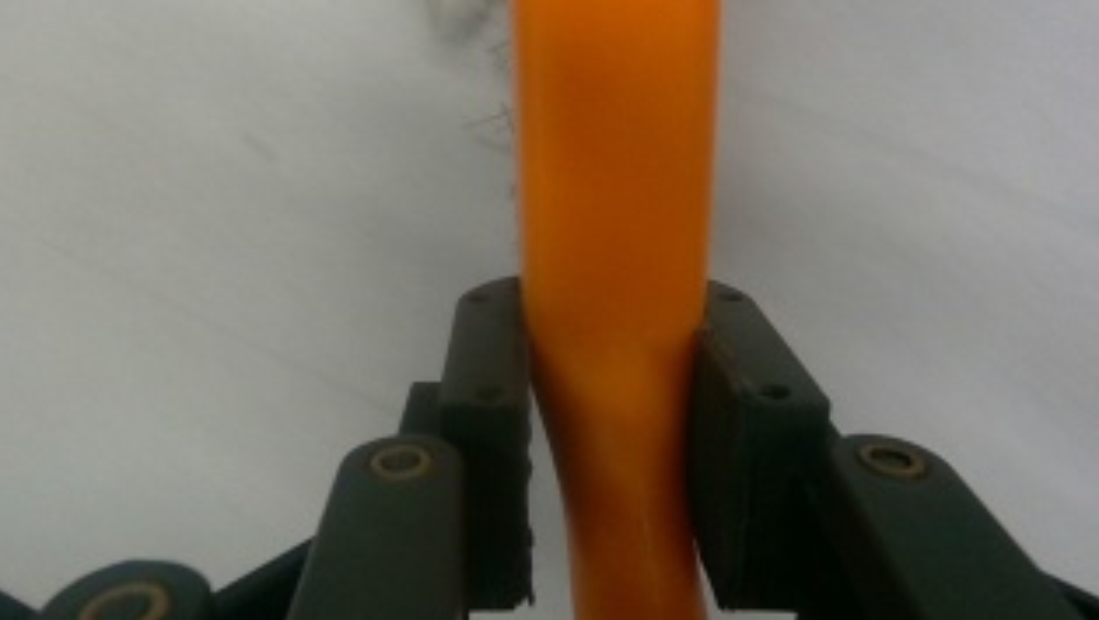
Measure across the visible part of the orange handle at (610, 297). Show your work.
True size ≈ 2.1 cm
Opposite edges: (526, 297), (701, 297)
Size in pixels = 701 − 526 = 175 px
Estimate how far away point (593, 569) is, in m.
0.09
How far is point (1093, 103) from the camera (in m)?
0.13
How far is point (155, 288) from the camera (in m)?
0.18
